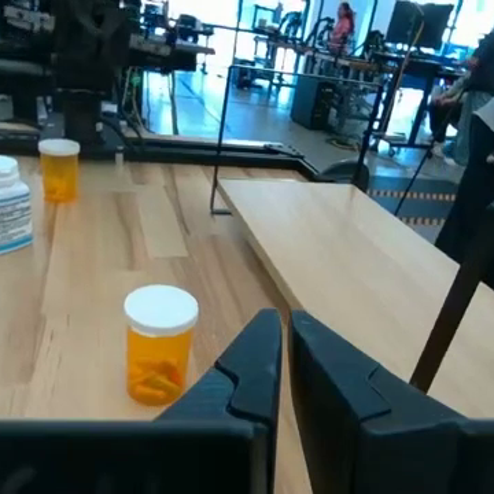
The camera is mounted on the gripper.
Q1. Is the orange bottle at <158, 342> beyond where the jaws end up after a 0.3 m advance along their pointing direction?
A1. No

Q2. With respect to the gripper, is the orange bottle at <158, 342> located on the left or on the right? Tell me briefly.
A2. Left, that's it.

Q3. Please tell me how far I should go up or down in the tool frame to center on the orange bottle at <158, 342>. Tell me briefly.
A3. Roughly 0.086 m down.

